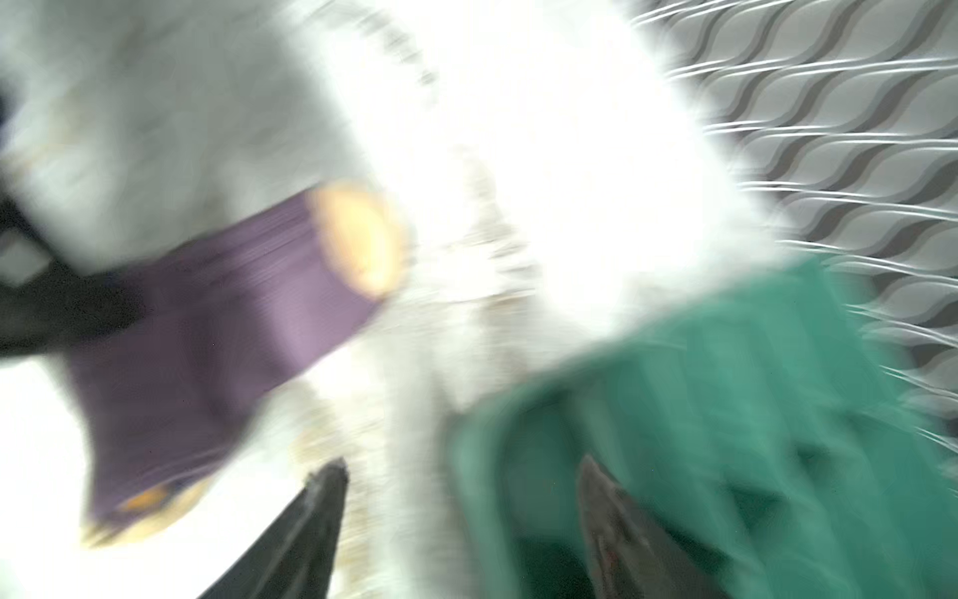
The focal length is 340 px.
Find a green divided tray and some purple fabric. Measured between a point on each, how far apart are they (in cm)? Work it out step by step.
Green divided tray: pixel (740, 415), depth ~ 19.8 cm
Purple fabric: pixel (251, 308), depth ~ 18.5 cm
Difference across the image ~ 28.7 cm
Depth difference = 19.8 - 18.5 = 1.3 cm
Total distance = sqrt(difference across the image**2 + depth difference**2) = sqrt(28.7**2 + 1.3**2) = 28.7 cm
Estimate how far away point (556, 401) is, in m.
0.227
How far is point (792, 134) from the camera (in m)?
0.377
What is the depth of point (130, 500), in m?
0.135
